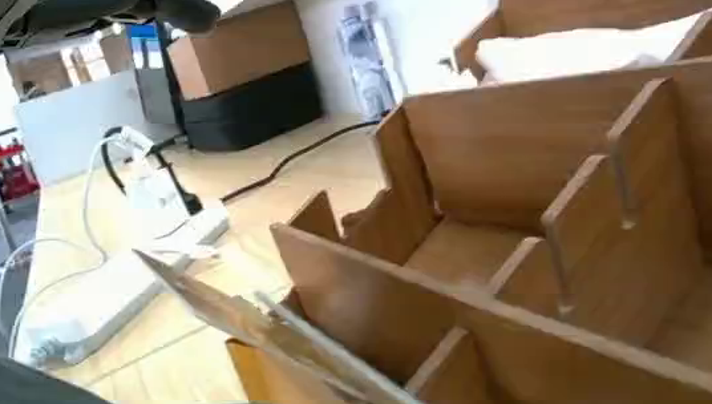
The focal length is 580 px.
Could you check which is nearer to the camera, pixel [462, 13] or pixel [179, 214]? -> Pixel [179, 214]
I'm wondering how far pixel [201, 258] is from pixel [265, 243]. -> 5 cm
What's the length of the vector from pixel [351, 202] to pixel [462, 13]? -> 36 cm
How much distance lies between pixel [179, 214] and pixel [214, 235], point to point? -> 4 cm
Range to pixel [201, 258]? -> 45 cm
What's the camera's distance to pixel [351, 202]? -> 52 cm
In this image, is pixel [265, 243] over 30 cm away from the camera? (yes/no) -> Yes
